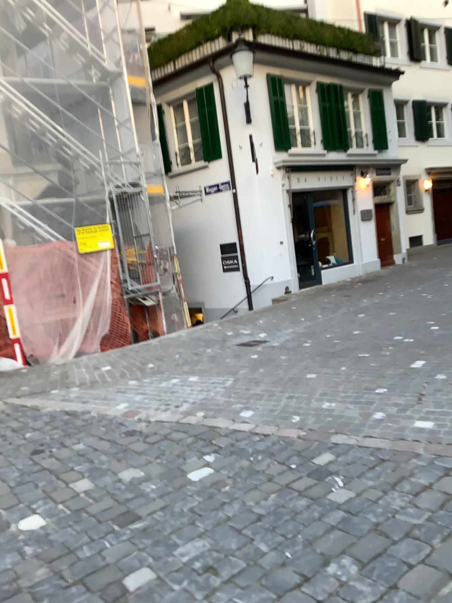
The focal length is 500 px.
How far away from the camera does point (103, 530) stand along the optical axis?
2627 millimetres

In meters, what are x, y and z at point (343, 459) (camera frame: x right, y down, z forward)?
(0.74, 1.02, 3.09)

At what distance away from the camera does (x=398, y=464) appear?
2.92 metres

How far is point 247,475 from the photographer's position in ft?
9.98

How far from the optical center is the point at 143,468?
3.35 metres

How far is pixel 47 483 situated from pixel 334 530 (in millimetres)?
1962

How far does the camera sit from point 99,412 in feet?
15.5

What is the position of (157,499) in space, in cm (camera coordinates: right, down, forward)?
(-39, 119, 290)

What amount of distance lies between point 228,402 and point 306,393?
711 millimetres

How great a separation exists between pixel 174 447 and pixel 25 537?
4.02ft

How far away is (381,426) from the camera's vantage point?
349cm

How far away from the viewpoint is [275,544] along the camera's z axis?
7.53ft

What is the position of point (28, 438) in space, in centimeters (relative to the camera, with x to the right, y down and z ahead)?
(-167, 122, 422)

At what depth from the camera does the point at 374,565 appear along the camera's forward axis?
81.1 inches

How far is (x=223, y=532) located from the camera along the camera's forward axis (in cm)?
245
